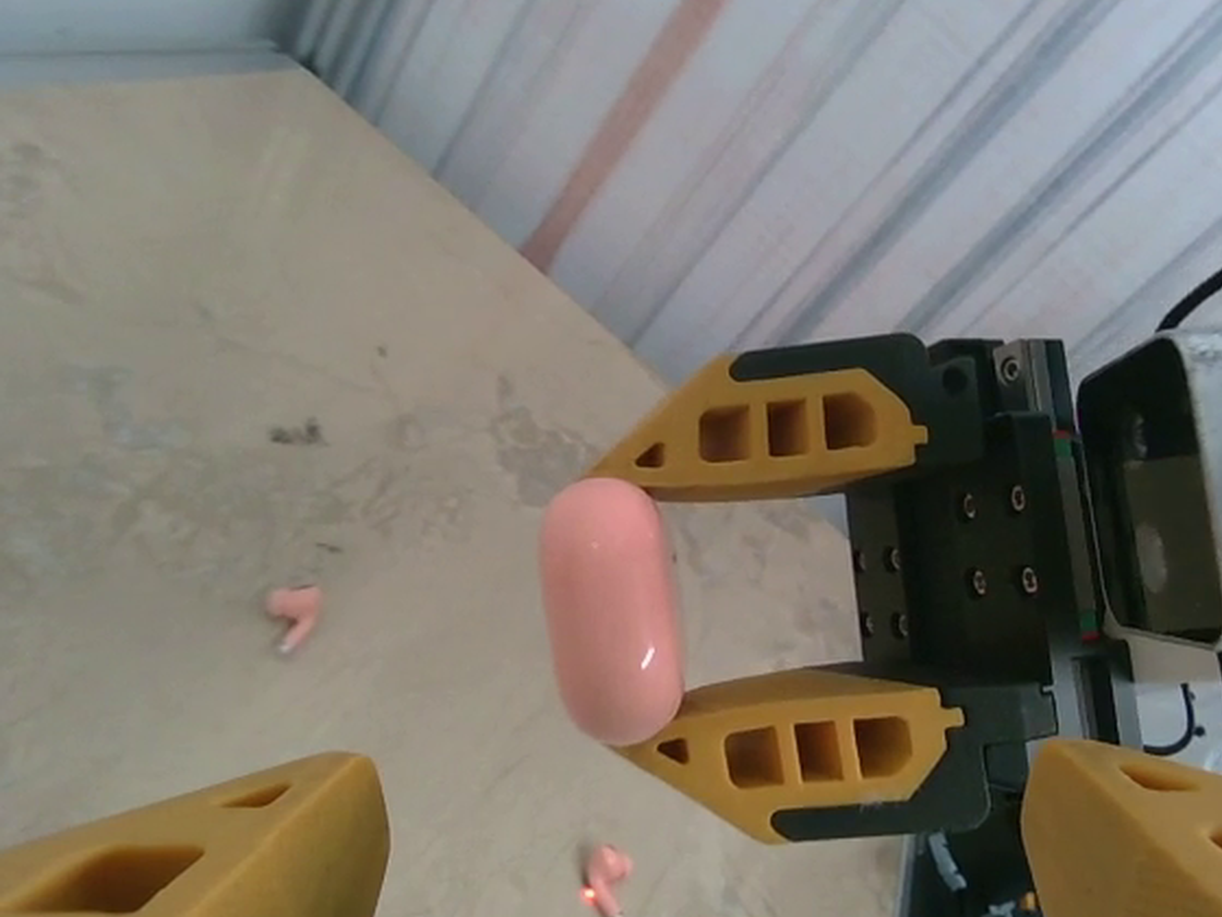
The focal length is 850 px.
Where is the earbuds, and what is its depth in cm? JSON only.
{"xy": [295, 618], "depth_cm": 38.2}
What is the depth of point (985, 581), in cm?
17.7
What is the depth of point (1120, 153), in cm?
62.6
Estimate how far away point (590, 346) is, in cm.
69.5
